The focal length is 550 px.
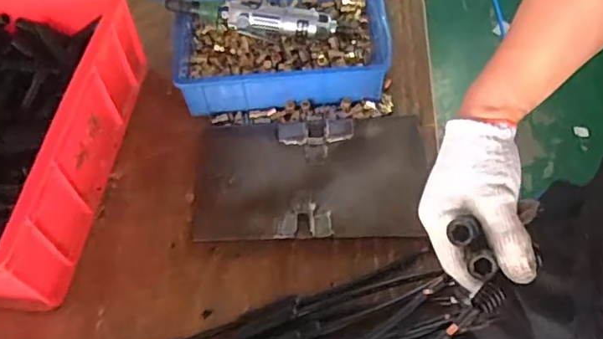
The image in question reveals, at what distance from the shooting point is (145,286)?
0.659 meters

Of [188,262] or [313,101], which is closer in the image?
[188,262]

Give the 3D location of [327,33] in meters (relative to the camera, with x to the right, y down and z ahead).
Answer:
(0.038, -0.197, 0.781)

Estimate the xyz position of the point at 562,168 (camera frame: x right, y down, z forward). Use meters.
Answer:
(0.774, -0.003, 1.603)

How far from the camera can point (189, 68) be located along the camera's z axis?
30.44 inches

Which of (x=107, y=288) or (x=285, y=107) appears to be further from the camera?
(x=285, y=107)

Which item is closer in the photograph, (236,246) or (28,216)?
(28,216)

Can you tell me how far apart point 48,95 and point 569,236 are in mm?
687

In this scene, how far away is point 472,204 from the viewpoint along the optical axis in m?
0.427

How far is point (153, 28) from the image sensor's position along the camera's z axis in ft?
3.017

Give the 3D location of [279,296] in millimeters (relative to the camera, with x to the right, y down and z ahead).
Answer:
(-26, 151, 649)

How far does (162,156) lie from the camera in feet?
2.413

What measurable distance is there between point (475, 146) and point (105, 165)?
504 mm

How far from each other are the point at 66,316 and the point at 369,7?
0.586 metres

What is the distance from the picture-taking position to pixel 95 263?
68.0 cm

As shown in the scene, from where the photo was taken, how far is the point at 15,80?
30.14 inches

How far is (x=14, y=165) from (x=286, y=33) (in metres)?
0.402

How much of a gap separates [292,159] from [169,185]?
166mm

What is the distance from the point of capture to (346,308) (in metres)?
0.599

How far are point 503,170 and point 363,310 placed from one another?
0.246m

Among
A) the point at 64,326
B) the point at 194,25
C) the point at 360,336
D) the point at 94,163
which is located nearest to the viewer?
the point at 360,336

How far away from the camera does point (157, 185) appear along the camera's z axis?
28.34 inches

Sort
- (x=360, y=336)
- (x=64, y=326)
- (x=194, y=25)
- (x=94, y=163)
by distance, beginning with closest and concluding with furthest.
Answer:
(x=360, y=336)
(x=64, y=326)
(x=94, y=163)
(x=194, y=25)
